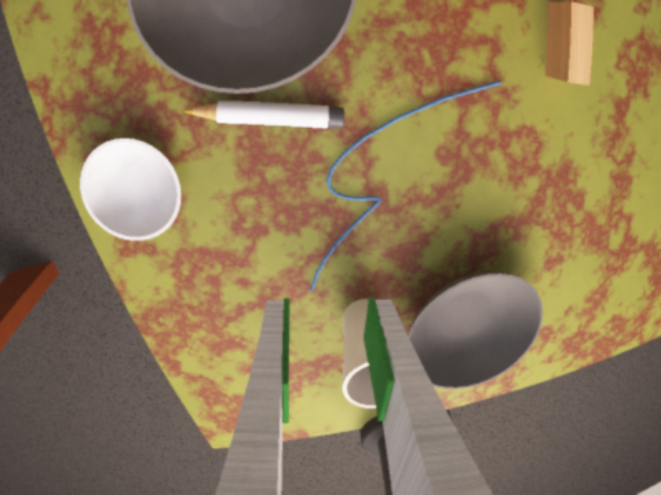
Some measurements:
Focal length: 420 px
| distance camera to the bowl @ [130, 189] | 36.5 cm |
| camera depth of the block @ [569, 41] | 29.6 cm |
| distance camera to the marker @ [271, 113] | 33.1 cm |
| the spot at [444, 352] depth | 48.7 cm |
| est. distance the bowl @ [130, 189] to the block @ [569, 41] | 42.2 cm |
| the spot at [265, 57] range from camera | 30.7 cm |
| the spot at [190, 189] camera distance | 37.5 cm |
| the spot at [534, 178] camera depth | 39.7 cm |
